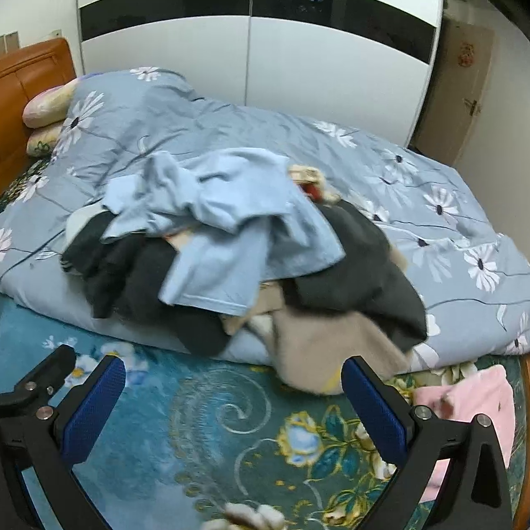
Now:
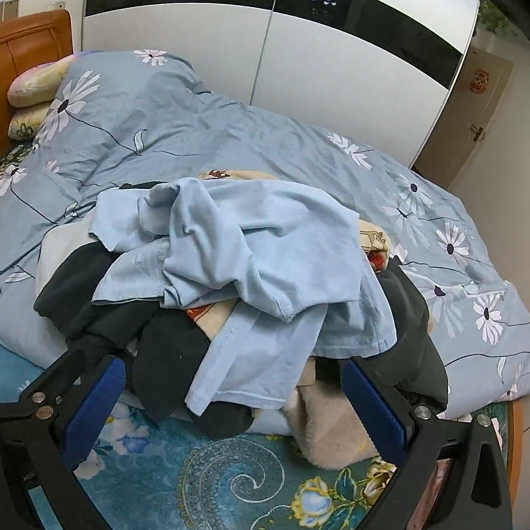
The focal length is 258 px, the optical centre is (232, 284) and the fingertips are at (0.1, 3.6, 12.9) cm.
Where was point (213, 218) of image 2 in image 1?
[175, 171]
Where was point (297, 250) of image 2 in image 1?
[238, 186]
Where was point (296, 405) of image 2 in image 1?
[270, 330]
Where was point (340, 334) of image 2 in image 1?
[290, 254]
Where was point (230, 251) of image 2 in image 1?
[186, 187]
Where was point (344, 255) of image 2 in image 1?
[273, 184]
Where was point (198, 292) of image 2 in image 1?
[170, 220]
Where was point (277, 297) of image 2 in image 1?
[221, 214]
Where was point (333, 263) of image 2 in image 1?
[264, 190]
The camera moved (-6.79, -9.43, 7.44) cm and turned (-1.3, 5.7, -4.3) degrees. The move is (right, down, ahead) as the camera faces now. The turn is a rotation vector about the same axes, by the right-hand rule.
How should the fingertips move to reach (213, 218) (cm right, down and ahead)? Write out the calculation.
Match in image 1: (175, 171)
Lens distortion: too large to triangulate
Depth by eye ≈ 20.1 cm
Right of the camera ≈ -1.5 cm
Down from the camera ≈ -5.3 cm
From the fingertips = (right, down, depth) − fingertips = (-1.5, -5.3, 20.1) − (0.1, 3.6, 12.9) = (-1.6, -8.9, 7.2) cm
Is that point where the fingertips would close? no
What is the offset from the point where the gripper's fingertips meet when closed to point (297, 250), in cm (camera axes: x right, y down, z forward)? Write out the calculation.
Match in image 1: (238, 186)
Lens distortion: small
Without the rotation = (238, 186) rotated by (1.3, -5.7, 4.3) degrees = (220, 179)
Shift in x = 220 − 297 = -77 px
Pixels from centre = 220 − 232 = -12 px
Depth = (focal length × move right − pixels from centre × move ahead) / shift = (258 × (-6.79) − (-12) × 7.44) / (-77) = (-1751.82 − (-89.28)) / (-77) = -1662.54 / (-77) = 21.6 cm
Right of the camera ≈ 5.7 cm
Down from the camera ≈ -2.9 cm
From the fingertips = (right, down, depth) − fingertips = (5.7, -2.9, 21.6) − (0.1, 3.6, 12.9) = (5.6, -6.5, 8.7) cm
Is that point where the fingertips would close? no
